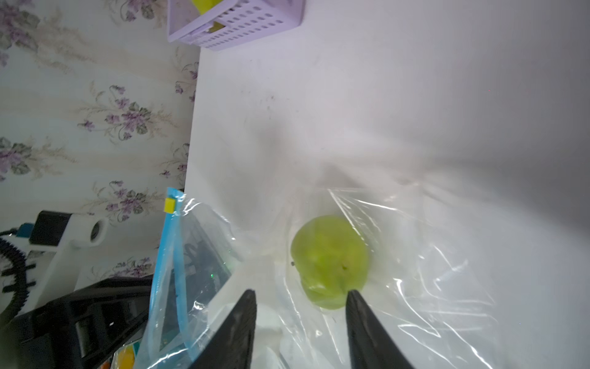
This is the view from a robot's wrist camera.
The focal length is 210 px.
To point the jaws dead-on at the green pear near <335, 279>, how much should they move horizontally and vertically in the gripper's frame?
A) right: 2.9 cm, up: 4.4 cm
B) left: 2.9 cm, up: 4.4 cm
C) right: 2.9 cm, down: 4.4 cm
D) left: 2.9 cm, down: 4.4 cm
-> C
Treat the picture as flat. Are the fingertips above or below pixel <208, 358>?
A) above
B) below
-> A
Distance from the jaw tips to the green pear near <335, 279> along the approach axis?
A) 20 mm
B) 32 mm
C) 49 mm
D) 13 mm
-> C
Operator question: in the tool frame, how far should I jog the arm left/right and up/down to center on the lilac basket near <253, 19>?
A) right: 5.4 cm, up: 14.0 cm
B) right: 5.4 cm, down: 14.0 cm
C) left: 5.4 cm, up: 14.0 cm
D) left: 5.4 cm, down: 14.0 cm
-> C
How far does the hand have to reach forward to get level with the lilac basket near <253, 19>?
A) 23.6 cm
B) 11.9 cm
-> A
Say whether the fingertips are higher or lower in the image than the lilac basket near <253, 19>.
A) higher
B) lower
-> B
